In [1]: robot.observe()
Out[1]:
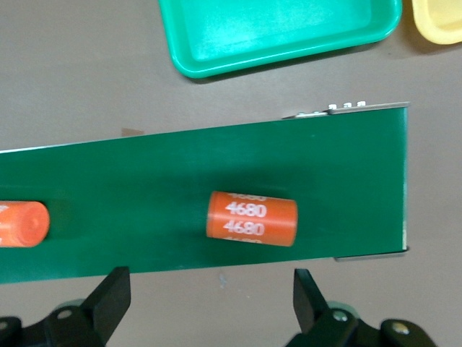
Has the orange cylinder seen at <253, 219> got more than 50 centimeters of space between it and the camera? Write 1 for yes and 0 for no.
0
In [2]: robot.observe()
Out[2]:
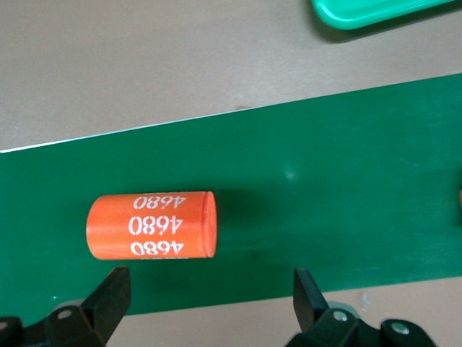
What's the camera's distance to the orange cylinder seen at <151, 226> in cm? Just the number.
17.7
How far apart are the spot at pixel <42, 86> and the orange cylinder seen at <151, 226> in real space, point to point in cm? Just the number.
21.5
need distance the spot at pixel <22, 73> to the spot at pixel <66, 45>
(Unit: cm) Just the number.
5.6
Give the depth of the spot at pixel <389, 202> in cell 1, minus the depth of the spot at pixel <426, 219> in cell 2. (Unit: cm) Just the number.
8.3
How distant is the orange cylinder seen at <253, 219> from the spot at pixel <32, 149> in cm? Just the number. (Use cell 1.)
23.8
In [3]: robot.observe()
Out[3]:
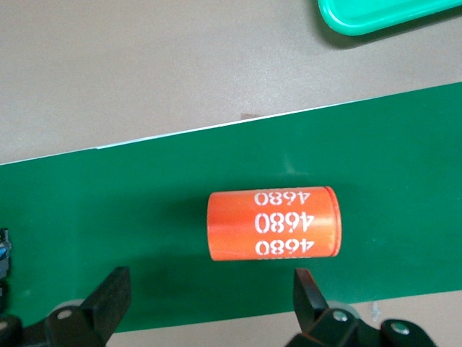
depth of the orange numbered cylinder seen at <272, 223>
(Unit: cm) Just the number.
16.1
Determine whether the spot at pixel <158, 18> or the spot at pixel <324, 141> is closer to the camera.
spot at pixel <324, 141>
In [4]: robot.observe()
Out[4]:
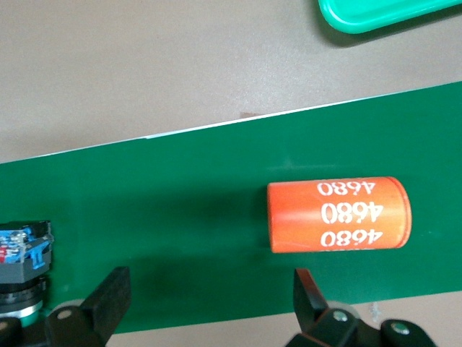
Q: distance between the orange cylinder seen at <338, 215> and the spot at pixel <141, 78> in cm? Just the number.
21.7
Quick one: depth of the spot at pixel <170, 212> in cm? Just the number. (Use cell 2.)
17.9
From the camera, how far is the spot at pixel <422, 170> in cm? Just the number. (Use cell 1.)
34.7
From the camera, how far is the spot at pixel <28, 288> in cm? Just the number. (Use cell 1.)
39.9
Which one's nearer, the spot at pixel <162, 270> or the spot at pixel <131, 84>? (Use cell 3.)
spot at pixel <162, 270>
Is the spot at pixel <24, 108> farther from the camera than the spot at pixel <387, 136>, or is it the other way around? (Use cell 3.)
spot at pixel <24, 108>
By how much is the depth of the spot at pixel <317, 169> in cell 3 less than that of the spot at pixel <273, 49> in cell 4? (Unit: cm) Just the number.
5.8
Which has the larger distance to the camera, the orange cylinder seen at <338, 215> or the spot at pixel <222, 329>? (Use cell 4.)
spot at pixel <222, 329>
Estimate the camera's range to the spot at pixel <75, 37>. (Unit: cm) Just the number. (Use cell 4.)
26.7
